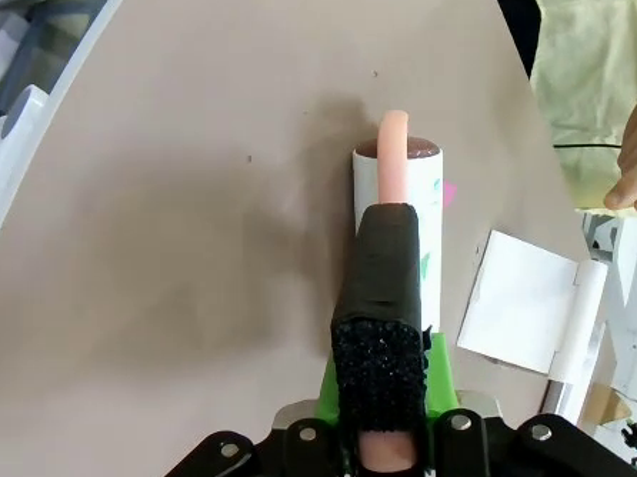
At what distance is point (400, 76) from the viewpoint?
0.272 meters

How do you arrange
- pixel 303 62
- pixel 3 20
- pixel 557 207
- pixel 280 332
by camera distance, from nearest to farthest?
pixel 303 62 < pixel 280 332 < pixel 557 207 < pixel 3 20

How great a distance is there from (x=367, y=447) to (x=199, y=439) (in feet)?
0.397

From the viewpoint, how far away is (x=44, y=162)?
14.2 cm

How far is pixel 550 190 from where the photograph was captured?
53.8cm

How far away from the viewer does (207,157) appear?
0.190 m

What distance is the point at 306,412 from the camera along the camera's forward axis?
0.124 metres

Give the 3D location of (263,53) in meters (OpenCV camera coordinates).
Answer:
(-0.023, -0.074, 0.198)

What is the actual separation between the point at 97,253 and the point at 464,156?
0.266 m

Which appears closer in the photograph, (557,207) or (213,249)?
(213,249)

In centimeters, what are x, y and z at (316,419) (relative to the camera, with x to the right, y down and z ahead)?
(-0.1, 4.1, 11.3)

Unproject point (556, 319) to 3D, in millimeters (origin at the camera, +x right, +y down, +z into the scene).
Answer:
(200, 69, 399)

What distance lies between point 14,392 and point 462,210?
1.002 feet

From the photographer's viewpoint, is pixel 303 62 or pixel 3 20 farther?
pixel 3 20

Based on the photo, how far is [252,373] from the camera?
0.747ft

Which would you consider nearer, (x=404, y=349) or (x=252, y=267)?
(x=404, y=349)

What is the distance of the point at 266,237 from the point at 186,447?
9.7cm

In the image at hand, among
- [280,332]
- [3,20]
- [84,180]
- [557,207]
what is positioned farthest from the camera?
[3,20]

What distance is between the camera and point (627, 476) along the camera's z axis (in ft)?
0.262

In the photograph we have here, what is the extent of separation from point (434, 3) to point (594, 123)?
43.8 cm

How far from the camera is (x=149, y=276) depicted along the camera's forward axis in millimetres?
179

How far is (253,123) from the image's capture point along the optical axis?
20.3 centimetres

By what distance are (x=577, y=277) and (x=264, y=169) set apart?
1.030 feet
